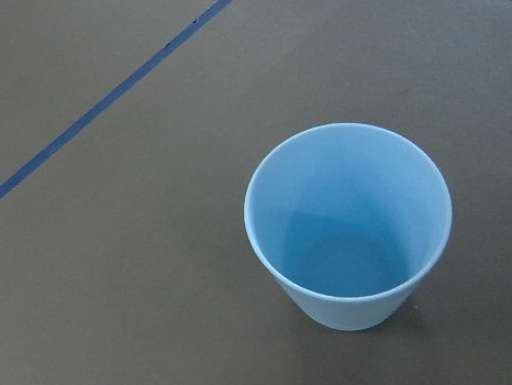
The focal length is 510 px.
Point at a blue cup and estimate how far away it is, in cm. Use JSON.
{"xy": [347, 204], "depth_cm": 25.6}
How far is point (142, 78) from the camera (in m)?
0.378
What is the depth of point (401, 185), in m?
0.225
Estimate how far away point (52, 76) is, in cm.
40.7
